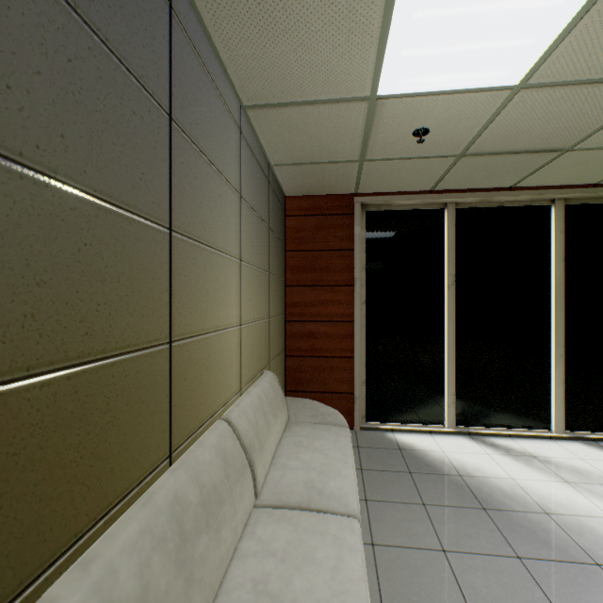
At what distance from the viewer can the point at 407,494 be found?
2.80 metres

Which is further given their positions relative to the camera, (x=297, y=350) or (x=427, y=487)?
(x=297, y=350)

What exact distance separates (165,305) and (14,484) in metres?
0.73

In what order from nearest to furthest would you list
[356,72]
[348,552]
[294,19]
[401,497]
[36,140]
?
[36,140] < [348,552] < [294,19] < [356,72] < [401,497]

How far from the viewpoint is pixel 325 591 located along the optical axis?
1.21m

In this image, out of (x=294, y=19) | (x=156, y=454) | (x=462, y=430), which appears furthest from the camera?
(x=462, y=430)

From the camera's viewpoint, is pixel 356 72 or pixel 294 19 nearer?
pixel 294 19

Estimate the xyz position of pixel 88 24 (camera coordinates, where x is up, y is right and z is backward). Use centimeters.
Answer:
(82, -63, -90)

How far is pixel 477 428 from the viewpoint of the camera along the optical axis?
13.7 ft

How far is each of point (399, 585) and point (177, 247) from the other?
2.42 m

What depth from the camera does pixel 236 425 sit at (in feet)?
5.92

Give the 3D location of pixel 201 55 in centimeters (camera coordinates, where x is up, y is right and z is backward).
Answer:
(134, -55, -165)

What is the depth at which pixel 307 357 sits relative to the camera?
4289mm

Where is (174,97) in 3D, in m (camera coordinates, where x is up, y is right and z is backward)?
(0.93, -0.58, -1.38)

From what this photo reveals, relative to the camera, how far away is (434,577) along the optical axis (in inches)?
77.2

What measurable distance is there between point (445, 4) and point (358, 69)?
56 centimetres

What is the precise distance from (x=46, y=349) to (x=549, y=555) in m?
3.22

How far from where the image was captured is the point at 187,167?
4.89 ft

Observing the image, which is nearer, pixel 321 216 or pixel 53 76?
pixel 53 76

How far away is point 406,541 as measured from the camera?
2252mm

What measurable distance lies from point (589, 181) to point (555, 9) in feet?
10.4

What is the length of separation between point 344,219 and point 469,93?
7.12 ft

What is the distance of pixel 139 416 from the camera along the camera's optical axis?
113 centimetres
